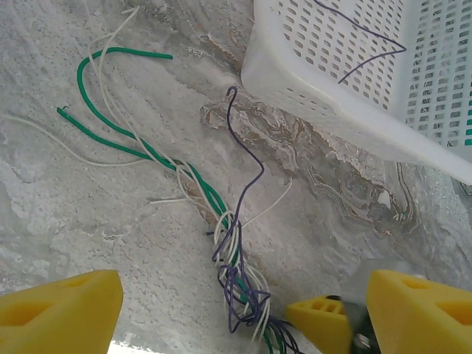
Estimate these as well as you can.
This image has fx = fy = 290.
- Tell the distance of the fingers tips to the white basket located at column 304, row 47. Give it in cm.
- It's 25.2 centimetres.
